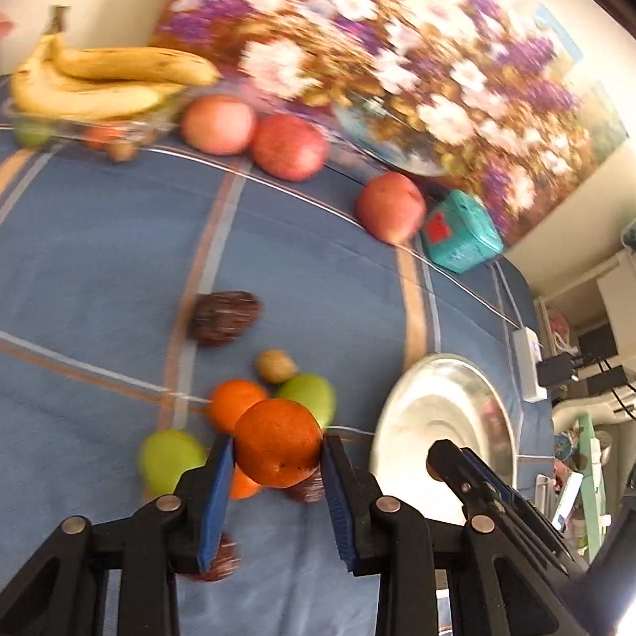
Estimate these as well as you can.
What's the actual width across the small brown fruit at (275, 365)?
2.5 centimeters.
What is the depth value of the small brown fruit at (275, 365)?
22.0 centimeters.
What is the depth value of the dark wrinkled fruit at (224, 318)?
20.3 centimeters.
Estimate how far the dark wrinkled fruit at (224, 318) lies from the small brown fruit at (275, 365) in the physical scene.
4.8 centimeters.
